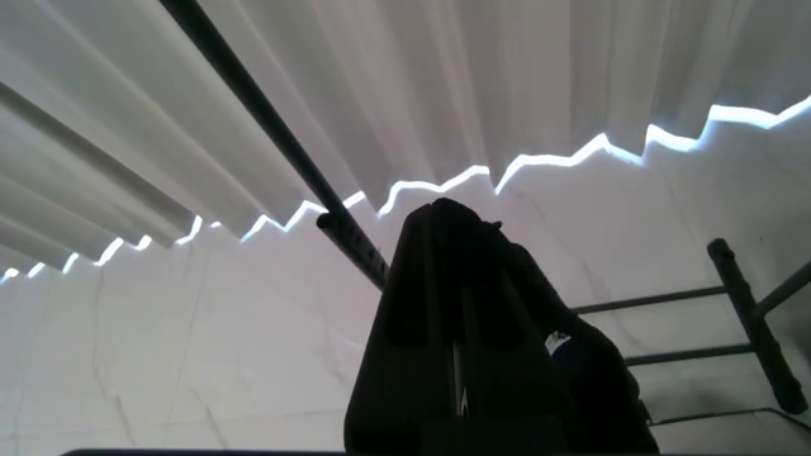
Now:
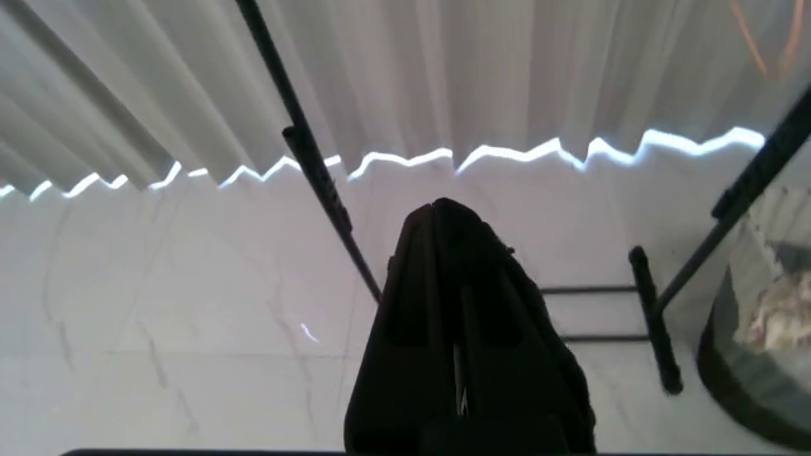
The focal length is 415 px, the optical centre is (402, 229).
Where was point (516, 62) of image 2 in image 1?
[549, 58]
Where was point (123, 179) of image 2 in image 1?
[147, 239]
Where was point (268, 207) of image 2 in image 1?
[299, 250]
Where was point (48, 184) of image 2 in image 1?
[76, 256]
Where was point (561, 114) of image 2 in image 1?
[606, 106]
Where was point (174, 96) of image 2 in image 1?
[184, 155]
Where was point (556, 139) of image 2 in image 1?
[603, 135]
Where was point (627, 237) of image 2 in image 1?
[704, 233]
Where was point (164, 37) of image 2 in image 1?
[163, 99]
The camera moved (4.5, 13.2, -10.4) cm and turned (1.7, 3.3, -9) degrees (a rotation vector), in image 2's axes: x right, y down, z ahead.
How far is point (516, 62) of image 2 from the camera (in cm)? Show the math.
Same point in image 1: (549, 58)
Lens distortion: small
With the camera's turn undone = (549, 58) rotated by (-1.7, -3.3, 9) degrees = (544, 98)
Shift in y = 98 − 62 = 36 px
Pixels from centre = 98 − 229 = -131 px
Depth = (focal length × move down − pixels from centre × move ahead) ÷ shift = (415 × 13.2 − (-131) × (-10.4)) ÷ 36 = (5478 − 1362.4) ÷ 36 = 4115.6 ÷ 36 = 114.3 cm
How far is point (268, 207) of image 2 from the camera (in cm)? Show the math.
Same point in image 1: (299, 250)
Lens distortion: small
With the camera's turn undone = (299, 250) rotated by (-1.7, -3.3, 9) degrees = (270, 244)
Shift in y = 244 − 207 = 37 px
Pixels from centre = 244 − 229 = 15 px
Depth = (focal length × move down − pixels from centre × move ahead) ÷ shift = (415 × 13.2 − 15 × (-10.4)) ÷ 37 = (5478 − (-156)) ÷ 37 = 5634 ÷ 37 = 152.3 cm
